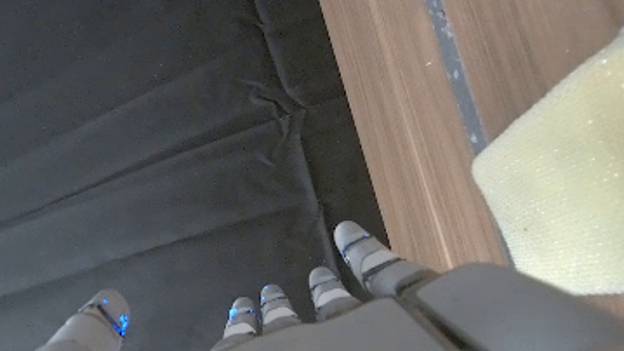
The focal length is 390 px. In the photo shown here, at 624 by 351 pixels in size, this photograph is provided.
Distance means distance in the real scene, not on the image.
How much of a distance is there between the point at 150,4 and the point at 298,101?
0.251 meters

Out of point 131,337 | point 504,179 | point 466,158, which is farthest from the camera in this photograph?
point 131,337

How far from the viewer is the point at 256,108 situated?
0.527m

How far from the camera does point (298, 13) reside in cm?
55.3

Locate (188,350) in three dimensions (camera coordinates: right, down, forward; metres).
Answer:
(-0.163, 0.213, 0.470)

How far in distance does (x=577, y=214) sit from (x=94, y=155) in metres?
0.527

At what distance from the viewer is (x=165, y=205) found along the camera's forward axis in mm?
499

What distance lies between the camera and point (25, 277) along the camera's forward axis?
18.61 inches

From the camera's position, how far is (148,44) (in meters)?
0.537

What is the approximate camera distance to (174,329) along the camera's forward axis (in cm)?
47.4

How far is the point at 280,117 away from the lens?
1.732 ft

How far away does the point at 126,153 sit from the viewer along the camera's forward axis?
20.04 inches

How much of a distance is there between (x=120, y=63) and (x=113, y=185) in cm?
16.2

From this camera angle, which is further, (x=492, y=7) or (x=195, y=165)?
(x=195, y=165)

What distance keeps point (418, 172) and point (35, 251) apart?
1.663 feet

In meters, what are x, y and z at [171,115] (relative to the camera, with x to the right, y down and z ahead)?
(-0.197, -0.077, 0.520)

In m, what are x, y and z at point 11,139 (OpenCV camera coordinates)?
(-0.451, -0.055, 0.507)

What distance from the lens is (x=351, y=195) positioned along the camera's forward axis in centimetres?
52.1

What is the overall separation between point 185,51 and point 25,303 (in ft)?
1.331

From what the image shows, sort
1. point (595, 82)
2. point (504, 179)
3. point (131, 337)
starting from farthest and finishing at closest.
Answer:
point (131, 337)
point (504, 179)
point (595, 82)

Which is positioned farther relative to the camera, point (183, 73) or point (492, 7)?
point (183, 73)

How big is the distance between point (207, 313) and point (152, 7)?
1.325 ft

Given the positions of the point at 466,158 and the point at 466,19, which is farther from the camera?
the point at 466,158
